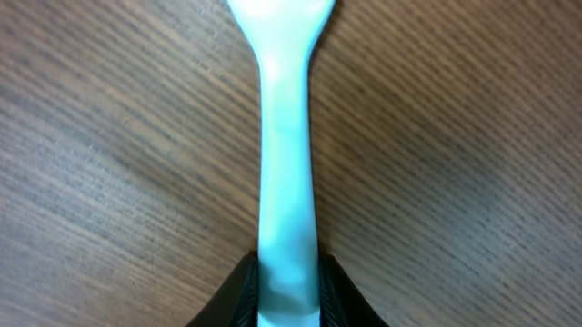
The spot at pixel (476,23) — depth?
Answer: Looks like 7.6 cm.
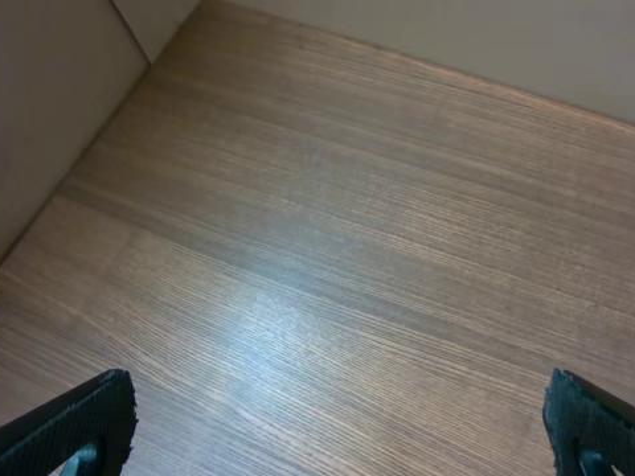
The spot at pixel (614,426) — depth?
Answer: Looks like 6.8 cm.
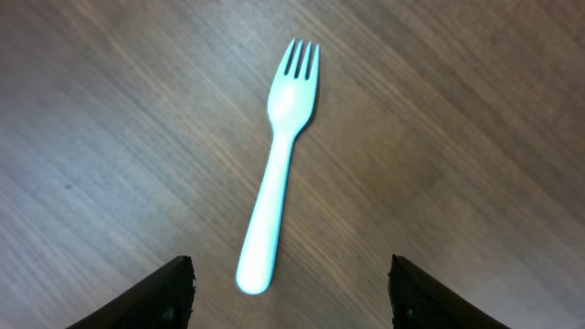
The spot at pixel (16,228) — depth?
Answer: Looks like 20.1 cm.
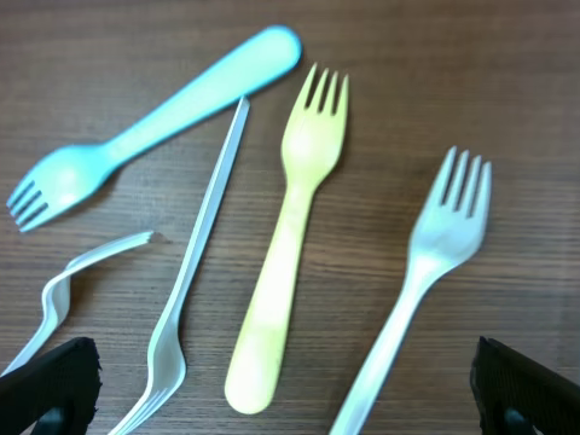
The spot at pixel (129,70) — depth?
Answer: Looks like 19.0 cm.
